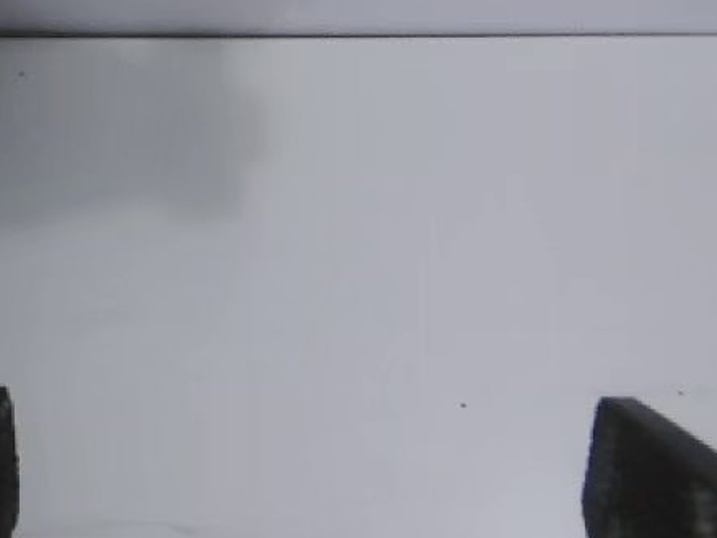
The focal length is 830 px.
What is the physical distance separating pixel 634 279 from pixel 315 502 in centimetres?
13.1

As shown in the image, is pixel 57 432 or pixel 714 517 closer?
pixel 714 517

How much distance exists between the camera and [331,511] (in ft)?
0.923

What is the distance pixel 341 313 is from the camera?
0.284 m

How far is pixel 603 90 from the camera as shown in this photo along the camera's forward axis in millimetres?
293

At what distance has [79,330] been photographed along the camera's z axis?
27.6 cm

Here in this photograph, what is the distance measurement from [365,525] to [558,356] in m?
0.086

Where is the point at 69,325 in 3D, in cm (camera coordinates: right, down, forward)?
(-9.7, 1.9, 27.6)

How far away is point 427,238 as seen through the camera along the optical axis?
287 millimetres

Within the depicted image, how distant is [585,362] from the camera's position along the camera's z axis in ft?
0.952

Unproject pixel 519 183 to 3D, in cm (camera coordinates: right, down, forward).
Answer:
(5.5, -2.9, 29.0)

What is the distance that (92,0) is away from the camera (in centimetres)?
24.5

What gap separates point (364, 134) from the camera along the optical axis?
28.6cm

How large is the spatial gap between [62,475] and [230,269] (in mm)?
87

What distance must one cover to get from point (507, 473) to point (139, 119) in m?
0.172

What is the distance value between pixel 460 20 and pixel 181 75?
3.75 inches

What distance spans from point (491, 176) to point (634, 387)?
85 mm

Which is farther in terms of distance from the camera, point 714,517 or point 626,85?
point 626,85

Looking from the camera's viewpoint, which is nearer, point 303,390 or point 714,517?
point 714,517

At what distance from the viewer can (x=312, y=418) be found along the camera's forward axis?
11.10 inches

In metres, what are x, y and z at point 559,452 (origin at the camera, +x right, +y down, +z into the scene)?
(0.067, 0.061, 0.288)
